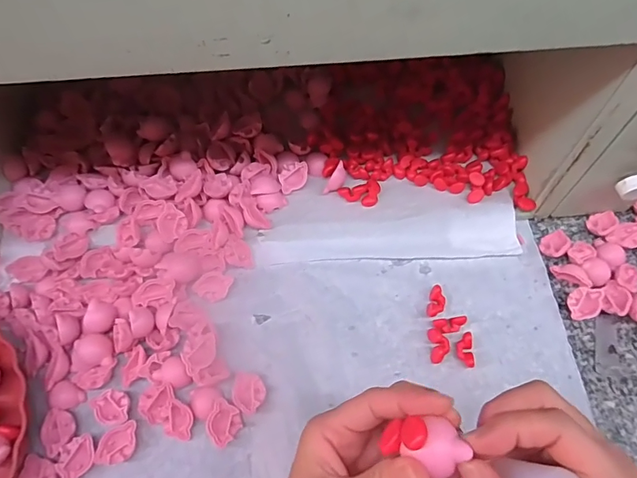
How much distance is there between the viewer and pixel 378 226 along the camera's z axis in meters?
0.456

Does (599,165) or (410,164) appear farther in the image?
(410,164)

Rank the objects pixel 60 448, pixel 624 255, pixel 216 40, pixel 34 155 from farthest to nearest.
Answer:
1. pixel 34 155
2. pixel 624 255
3. pixel 60 448
4. pixel 216 40

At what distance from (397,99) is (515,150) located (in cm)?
15.1

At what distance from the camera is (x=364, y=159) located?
1.549ft

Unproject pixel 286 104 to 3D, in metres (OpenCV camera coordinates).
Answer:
(-0.037, -0.160, 0.520)

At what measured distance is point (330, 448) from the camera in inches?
9.10

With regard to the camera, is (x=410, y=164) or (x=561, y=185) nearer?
(x=561, y=185)

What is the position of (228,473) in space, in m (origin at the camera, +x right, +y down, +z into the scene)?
(-0.075, 0.197, 0.371)

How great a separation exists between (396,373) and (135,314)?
0.794 feet

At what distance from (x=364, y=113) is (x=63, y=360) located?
0.392 metres

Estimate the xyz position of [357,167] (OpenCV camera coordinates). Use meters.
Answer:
(0.043, -0.077, 0.471)

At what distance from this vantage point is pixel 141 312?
1.323 ft

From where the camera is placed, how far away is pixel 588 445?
184mm

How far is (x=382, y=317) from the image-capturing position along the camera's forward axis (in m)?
0.428

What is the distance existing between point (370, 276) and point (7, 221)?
1.199 feet

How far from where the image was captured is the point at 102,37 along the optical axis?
240 millimetres

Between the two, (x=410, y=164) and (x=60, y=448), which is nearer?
(x=60, y=448)

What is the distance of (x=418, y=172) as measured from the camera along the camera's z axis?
0.478m

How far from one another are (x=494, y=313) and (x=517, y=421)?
24.2 cm

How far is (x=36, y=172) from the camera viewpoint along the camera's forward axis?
19.18 inches

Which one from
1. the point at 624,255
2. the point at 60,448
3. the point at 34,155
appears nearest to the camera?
the point at 60,448

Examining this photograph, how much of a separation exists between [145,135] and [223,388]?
277 mm
